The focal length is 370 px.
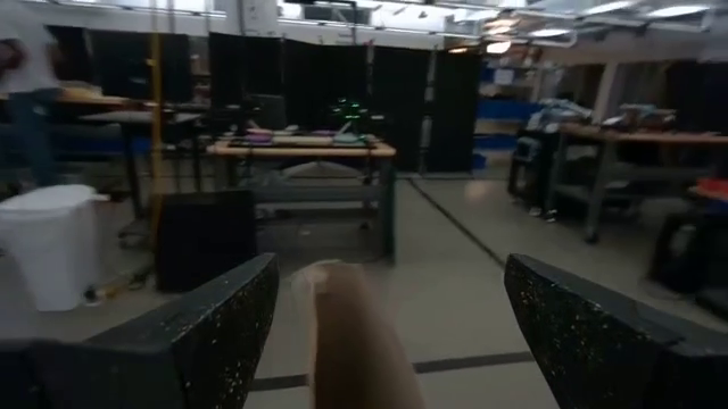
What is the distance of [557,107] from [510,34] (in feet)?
6.334

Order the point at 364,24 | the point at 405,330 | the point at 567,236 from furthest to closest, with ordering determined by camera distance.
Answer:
the point at 364,24 → the point at 567,236 → the point at 405,330

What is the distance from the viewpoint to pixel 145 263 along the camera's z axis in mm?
2355

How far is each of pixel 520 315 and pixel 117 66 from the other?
2882 millimetres

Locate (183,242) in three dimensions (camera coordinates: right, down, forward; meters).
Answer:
(-1.023, 0.194, 2.053)

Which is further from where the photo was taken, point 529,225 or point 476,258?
point 529,225

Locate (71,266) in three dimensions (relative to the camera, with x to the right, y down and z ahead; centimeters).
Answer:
(-152.1, 30.2, 187.6)

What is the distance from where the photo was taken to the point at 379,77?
4.857m

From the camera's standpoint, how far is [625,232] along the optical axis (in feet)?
11.711

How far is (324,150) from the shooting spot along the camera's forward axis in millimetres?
2385

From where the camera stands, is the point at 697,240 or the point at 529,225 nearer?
the point at 697,240

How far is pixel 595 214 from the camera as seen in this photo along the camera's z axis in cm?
335.1

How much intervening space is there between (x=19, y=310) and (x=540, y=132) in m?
4.394

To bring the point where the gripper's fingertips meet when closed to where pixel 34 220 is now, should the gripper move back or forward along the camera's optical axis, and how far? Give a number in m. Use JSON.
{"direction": "forward", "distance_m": 1.635}

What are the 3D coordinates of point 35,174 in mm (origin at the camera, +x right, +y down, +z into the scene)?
(-2643, -268, 2912)

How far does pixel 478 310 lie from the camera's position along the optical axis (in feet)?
7.344

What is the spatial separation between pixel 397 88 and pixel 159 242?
3782 mm

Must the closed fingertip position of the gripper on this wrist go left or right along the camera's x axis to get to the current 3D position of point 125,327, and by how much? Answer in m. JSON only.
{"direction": "left", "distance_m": 0.051}

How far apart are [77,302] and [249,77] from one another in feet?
7.225

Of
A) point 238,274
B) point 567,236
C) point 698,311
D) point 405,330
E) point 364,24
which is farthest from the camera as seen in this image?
point 364,24

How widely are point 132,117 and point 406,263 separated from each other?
2.111 metres

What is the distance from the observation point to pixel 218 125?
100.95 inches

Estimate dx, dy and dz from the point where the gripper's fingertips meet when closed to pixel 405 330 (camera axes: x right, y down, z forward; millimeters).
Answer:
(205, 657, 1925)

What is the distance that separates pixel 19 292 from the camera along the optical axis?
2.035 m

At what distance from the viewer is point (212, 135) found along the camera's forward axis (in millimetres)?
2498

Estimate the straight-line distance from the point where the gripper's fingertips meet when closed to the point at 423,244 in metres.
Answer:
3.061

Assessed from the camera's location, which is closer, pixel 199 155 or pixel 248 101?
pixel 199 155
